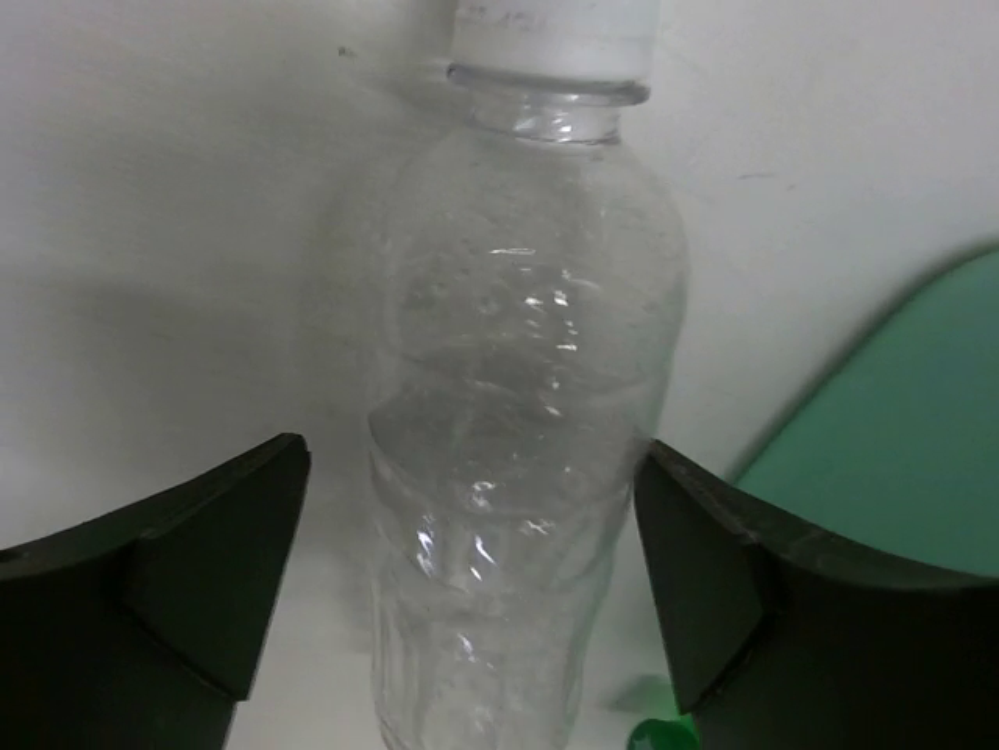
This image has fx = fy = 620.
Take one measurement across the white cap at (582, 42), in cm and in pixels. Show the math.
Actual size ≈ 4.3 cm
Edge pixels: (453, 42), (654, 42)
Size in the image = 654 - 453 = 201 px
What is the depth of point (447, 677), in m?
0.205
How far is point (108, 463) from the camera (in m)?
0.160
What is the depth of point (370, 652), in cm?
22.9
